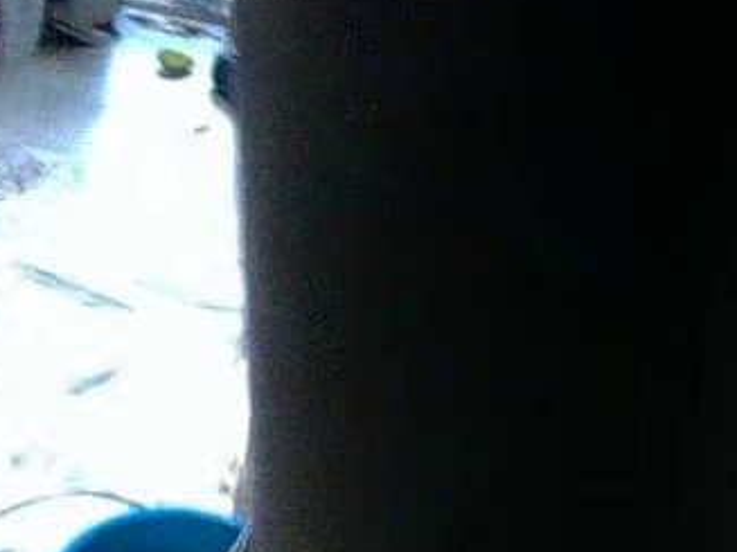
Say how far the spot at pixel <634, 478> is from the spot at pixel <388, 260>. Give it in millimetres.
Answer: roughly 20 millimetres
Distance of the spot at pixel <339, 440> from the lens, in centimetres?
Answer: 5.9 centimetres, roughly.
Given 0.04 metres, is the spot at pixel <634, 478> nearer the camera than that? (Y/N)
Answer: N
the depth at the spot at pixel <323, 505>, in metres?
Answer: Maybe 0.060 metres.
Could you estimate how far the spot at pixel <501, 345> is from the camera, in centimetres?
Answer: Depth: 5.4 centimetres.
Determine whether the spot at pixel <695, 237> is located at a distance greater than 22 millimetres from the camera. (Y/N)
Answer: Y
